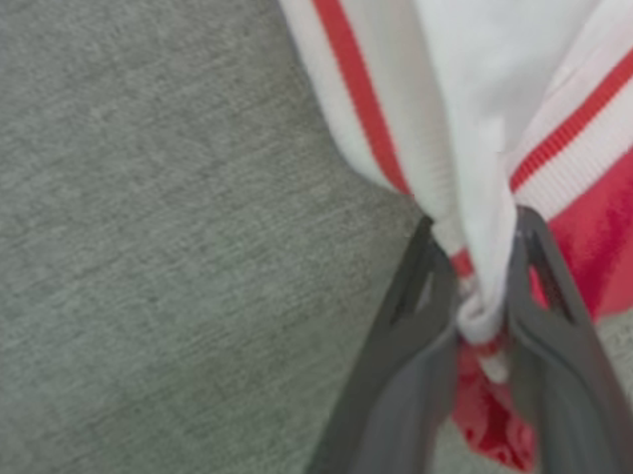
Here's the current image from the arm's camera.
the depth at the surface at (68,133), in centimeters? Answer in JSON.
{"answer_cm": 12.0}

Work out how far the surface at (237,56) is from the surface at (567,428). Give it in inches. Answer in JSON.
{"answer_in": 3.2}

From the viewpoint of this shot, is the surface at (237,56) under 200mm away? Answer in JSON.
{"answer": true}

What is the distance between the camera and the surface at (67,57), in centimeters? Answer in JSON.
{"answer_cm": 11.8}

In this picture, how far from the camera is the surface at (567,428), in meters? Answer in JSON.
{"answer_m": 0.065}

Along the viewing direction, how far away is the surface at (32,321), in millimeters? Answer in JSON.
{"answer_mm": 127}

